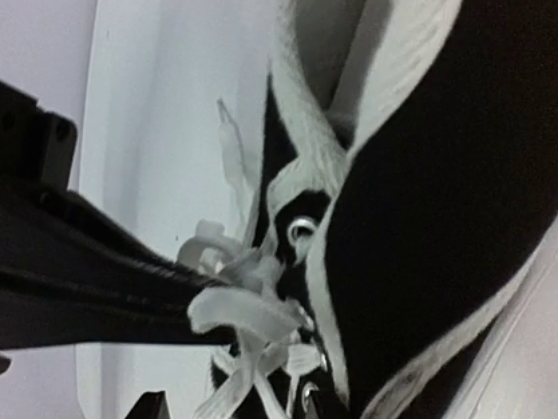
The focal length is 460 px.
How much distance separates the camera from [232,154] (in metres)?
0.233

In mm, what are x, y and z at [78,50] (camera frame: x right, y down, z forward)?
(-266, -211, 546)

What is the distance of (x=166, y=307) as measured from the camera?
0.104 meters

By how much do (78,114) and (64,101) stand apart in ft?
0.086

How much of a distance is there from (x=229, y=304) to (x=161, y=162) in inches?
9.05

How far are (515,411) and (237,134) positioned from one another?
0.175 m

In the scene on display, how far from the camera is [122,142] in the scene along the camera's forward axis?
1.298 feet

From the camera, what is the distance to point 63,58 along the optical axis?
53.6cm

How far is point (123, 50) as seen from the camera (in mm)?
406

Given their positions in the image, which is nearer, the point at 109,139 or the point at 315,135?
the point at 315,135

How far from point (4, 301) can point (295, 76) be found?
0.082 metres

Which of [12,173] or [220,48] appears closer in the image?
[12,173]

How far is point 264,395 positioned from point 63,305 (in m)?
0.057

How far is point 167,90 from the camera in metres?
0.306

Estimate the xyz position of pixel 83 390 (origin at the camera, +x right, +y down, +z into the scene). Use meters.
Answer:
(-0.271, 0.261, 0.579)

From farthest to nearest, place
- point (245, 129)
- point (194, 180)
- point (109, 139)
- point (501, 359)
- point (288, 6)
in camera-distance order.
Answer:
point (109, 139)
point (194, 180)
point (245, 129)
point (501, 359)
point (288, 6)

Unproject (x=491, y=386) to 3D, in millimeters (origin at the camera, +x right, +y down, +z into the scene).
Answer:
(60, 50, 115)

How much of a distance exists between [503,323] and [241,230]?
13.8cm

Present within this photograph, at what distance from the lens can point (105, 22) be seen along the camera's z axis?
0.485m

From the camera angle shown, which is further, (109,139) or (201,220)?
(109,139)

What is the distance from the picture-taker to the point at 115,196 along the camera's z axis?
0.414 m

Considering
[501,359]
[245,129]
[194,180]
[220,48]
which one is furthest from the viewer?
[194,180]

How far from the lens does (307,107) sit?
0.083 metres
